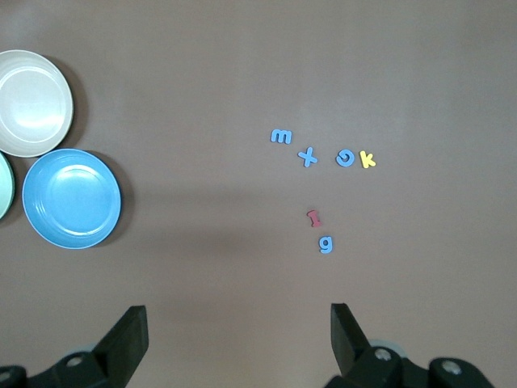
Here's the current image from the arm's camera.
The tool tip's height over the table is 450 mm.
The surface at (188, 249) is 0 mm above the table.
